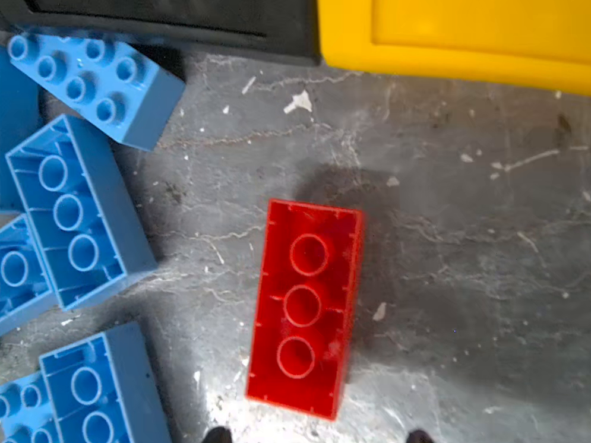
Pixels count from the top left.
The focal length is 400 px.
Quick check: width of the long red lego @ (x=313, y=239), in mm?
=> Around 32 millimeters, I'd say.
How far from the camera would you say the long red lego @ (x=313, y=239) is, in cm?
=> 13.4 centimeters or so.
